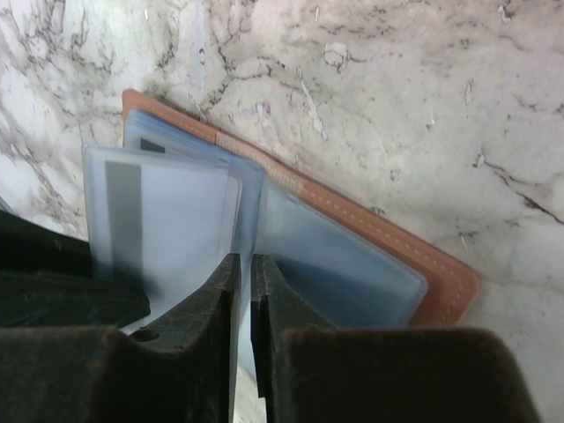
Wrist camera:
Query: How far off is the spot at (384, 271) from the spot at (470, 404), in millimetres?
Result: 85 millimetres
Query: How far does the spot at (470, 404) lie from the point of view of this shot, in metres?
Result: 0.031 metres
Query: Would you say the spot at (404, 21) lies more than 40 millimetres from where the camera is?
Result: Yes
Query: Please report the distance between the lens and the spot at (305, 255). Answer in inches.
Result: 5.2 inches
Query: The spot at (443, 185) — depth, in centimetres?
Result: 10.0 centimetres
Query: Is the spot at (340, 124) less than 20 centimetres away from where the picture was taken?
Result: Yes
